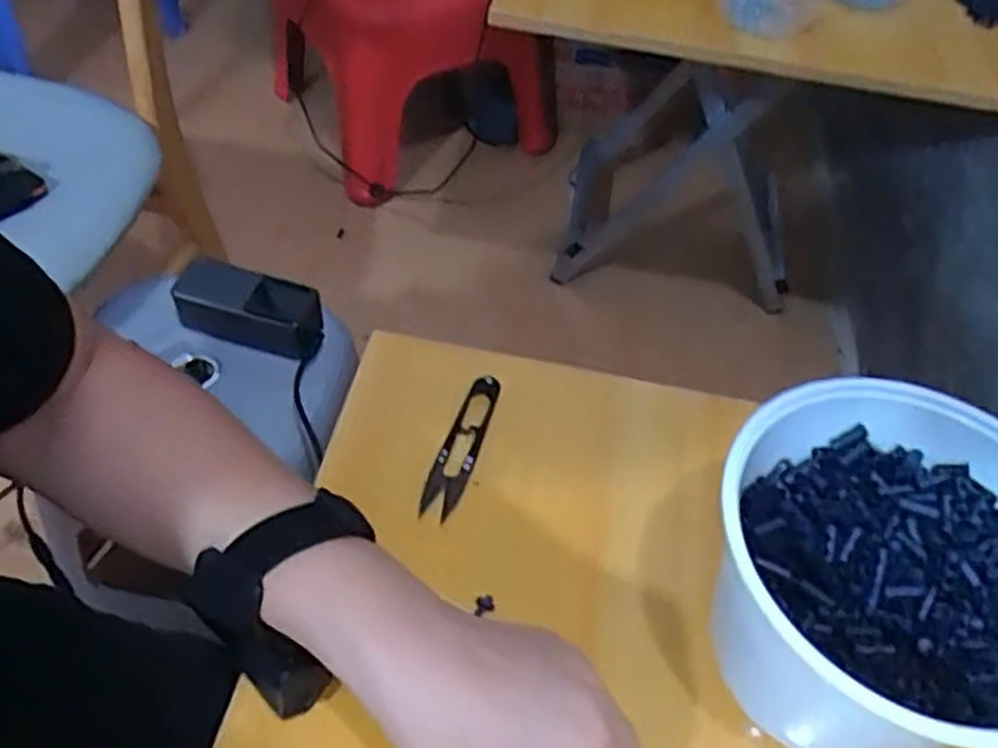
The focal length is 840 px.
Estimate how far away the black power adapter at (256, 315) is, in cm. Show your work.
Edges: (172, 287), (322, 330)
Actual size: about 14.8 cm
Apparent size = sqrt((322 - 172)^2 + (330 - 287)^2) = 156 px
Distance = focal length * actual size / apparent size = 840 * 14.8 / 156 = 79.7 cm
